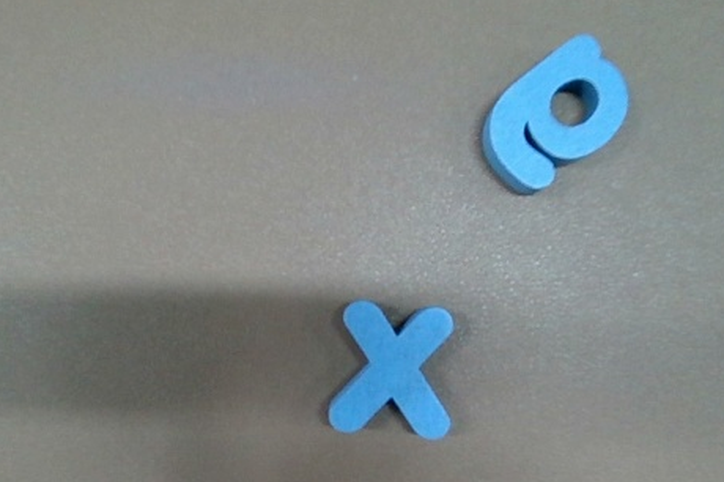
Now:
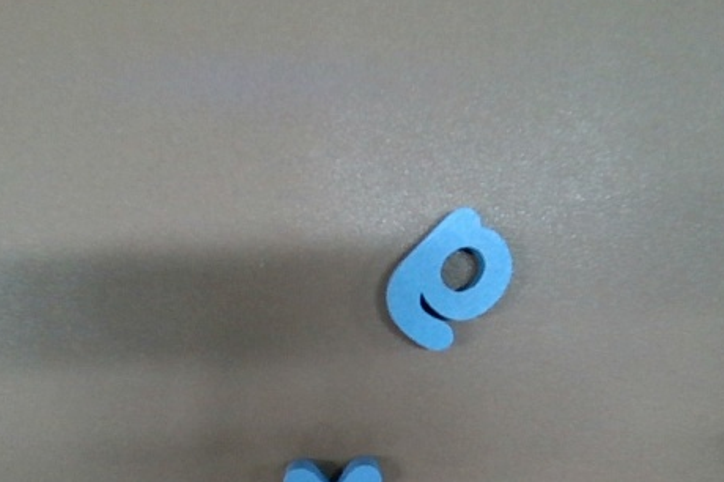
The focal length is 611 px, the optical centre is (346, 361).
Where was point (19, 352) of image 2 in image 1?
[73, 135]
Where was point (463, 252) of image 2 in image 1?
[576, 85]
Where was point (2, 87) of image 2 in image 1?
out of view
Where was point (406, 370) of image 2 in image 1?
[497, 212]
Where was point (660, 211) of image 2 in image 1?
out of view
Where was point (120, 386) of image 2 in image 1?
[179, 188]
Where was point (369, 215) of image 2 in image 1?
[481, 33]
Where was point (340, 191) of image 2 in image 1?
[454, 2]
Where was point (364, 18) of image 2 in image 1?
out of view
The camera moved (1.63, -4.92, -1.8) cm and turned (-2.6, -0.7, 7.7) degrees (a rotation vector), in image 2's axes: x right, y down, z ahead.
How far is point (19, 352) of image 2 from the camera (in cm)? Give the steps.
In image 1: (73, 135)
Lens distortion: small
Without the rotation = (73, 135) rotated by (2.6, 0.7, -7.7) degrees = (48, 143)
Disparity in y = 143 - 352 = -209 px
Pixels from centre = 143 - 361 = -218 px
Depth = (focal length * move down - pixels from centre * move ahead) / disparity = (611 * (-4.92) - (-218) * (-1.8)) / (-209) = (-3006.12 - 392.4) / (-209) = -3398.52 / (-209) = 16.3 cm
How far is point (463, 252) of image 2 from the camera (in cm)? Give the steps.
In image 1: (576, 85)
Lens distortion: small
Without the rotation = (576, 85) rotated by (2.6, 0.7, -7.7) degrees = (548, 20)
Disparity in y = 20 - 252 = -232 px
Pixels from centre = 20 - 361 = -341 px
Depth = (focal length * move down - pixels from centre * move ahead) / disparity = (611 * (-4.92) - (-341) * (-1.8)) / (-232) = (-3006.12 - 613.8) / (-232) = -3619.92 / (-232) = 15.6 cm
